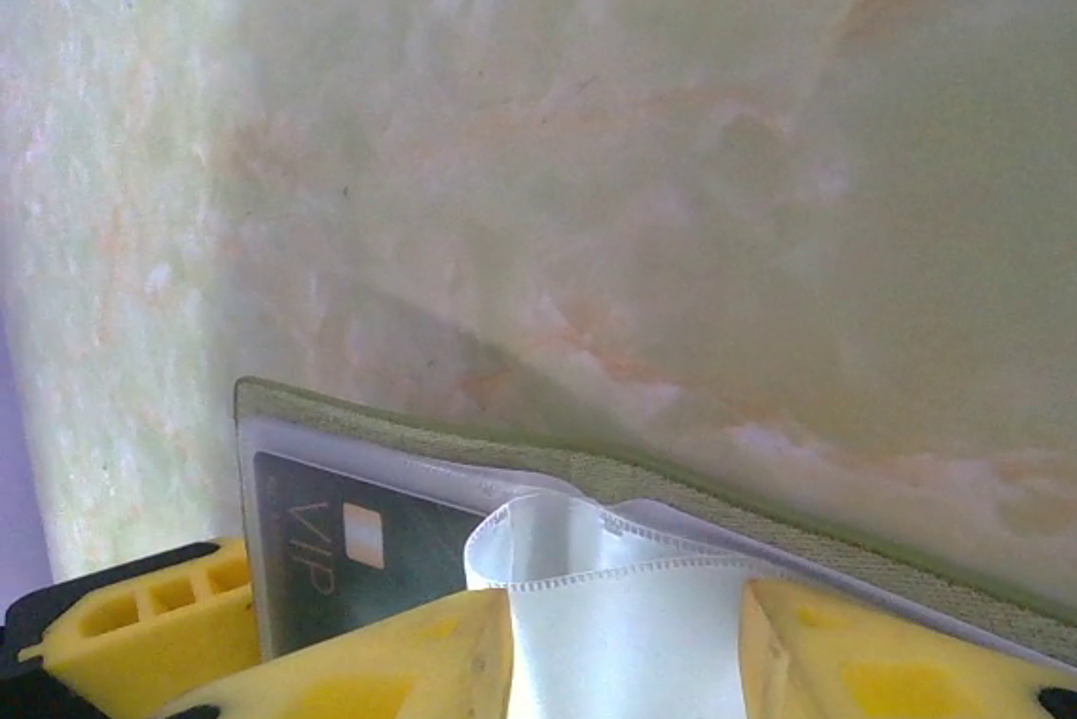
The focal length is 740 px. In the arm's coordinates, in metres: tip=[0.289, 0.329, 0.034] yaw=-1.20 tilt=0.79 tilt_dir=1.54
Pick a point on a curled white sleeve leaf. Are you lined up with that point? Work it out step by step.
Curled white sleeve leaf: at (607, 634)
Where the gripper would land if lowered straight down: (640, 611)
Offset right in the picture ≈ -0.005 m
Offset up in the picture ≈ -0.004 m
Picture right, in the arm's axes = (cos(yaw), sin(yaw)) = (cos(-1.20), sin(-1.20)) = (0.362, -0.932)
Picture up, in the arm's axes = (-sin(yaw), cos(yaw)) = (0.932, 0.362)
Move = offset right * picture right + offset up * picture up = -0.005 * (0.362, -0.932) + (-0.004) * (0.932, 0.362) = (-0.006, 0.003) m
Goal = tip + move = (0.289, 0.329) + (-0.006, 0.003) = (0.283, 0.332) m
Length of the move = sqrt((-0.006)^2 + 0.003^2) = 0.007 m
Lined up (within 0.02 m)? 0.007 < 0.02, so yes
